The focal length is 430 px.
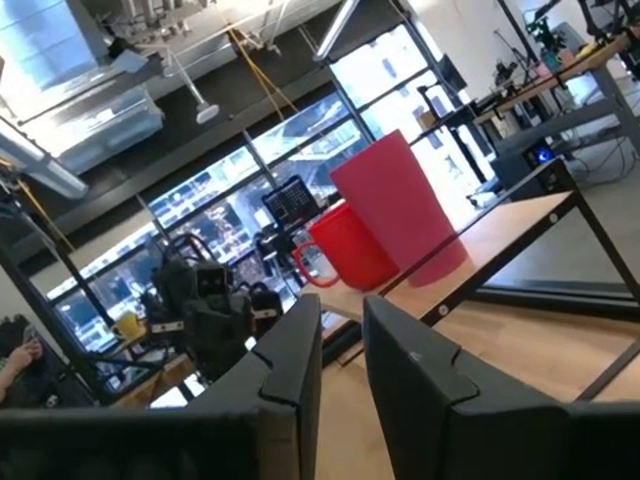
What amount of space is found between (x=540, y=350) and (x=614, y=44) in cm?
309.6

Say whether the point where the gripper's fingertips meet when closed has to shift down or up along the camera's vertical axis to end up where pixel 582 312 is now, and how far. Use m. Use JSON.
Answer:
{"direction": "down", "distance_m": 0.060}

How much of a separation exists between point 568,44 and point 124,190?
148.21 inches

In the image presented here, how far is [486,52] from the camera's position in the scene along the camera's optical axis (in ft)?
11.708

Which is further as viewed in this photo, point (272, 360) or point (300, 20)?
point (300, 20)

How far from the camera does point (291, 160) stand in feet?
13.984

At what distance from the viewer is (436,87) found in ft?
13.634

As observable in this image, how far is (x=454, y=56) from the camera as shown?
3.794 metres

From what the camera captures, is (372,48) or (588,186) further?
(372,48)

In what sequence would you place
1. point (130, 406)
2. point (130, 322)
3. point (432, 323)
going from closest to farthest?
point (432, 323) < point (130, 406) < point (130, 322)

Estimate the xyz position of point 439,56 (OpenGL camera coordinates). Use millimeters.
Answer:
(1138, 1750, -4152)

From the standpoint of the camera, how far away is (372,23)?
14.341 ft

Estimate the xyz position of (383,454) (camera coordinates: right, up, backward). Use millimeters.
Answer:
(66, -225, -456)

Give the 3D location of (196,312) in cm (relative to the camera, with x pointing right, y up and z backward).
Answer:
(-15.8, -9.3, -55.2)

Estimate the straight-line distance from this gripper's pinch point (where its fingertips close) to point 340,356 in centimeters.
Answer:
67.8

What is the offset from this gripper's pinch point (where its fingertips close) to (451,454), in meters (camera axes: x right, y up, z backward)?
(0.011, -0.013, 0.047)

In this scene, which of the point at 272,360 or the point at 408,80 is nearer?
the point at 272,360

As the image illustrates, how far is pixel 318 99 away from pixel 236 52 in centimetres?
89.1

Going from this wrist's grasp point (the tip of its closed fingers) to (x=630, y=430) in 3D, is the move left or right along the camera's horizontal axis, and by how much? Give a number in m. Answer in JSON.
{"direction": "right", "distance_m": 0.018}

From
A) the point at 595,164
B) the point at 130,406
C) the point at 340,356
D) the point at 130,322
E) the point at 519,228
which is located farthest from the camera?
the point at 595,164

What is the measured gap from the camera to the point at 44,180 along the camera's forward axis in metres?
3.303

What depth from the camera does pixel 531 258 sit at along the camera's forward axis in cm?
260.3

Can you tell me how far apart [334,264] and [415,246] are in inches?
4.96

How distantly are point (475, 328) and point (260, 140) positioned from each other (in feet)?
12.695

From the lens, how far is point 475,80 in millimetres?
3744

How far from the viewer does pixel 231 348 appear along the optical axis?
57.1 cm

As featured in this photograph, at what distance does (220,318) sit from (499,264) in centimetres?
34.8
